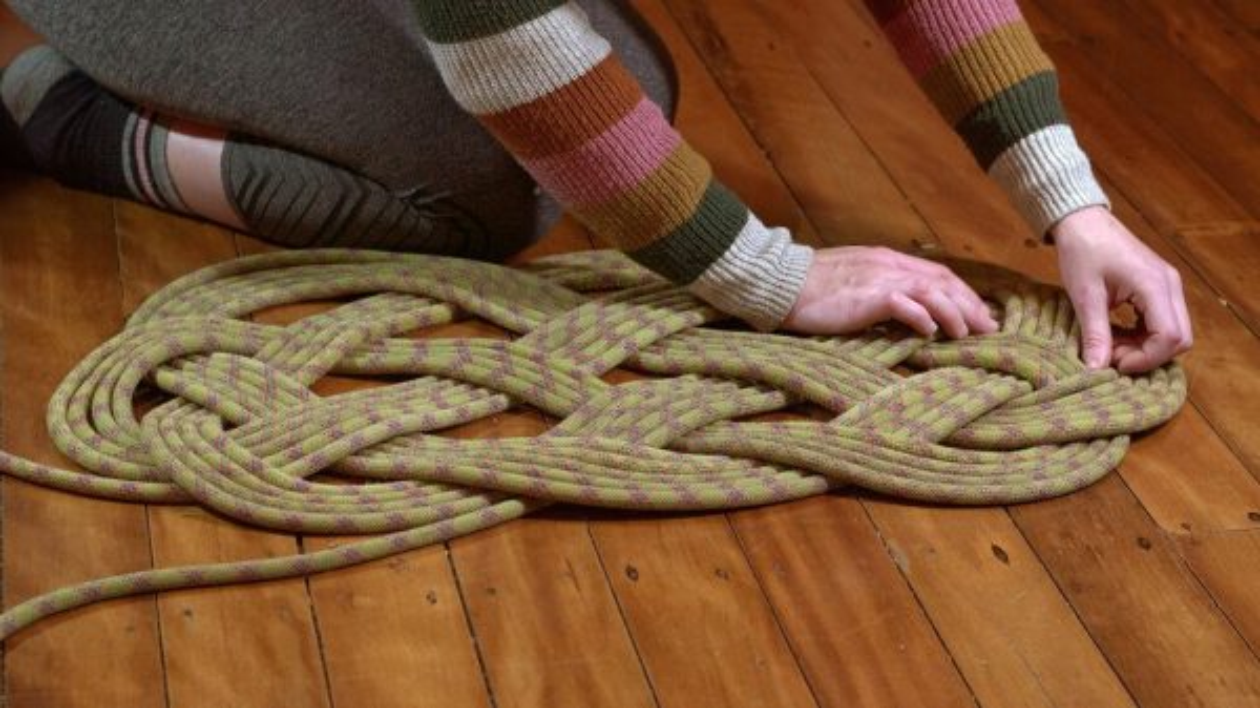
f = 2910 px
Euclidean the ribbed knit cuff at [757, 276]–the spot at [414, 269]	0.24m
camera range to the spot at [1189, 473]	1.91m
distance between the spot at [433, 398] and the spot at [1158, 385]	0.49m
estimated depth of the ribbed knit cuff at [757, 276]	1.93m
the spot at [433, 398] camera range	1.89m
